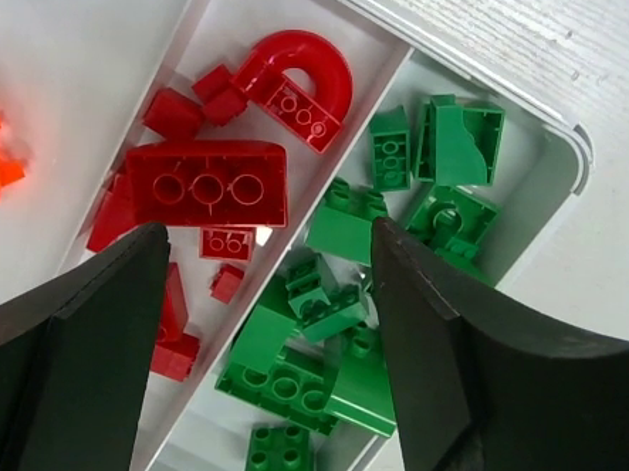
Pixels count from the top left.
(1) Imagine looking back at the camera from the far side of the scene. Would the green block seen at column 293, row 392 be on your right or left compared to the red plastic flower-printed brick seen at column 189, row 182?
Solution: left
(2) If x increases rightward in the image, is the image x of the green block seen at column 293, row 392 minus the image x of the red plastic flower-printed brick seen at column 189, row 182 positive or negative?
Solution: positive
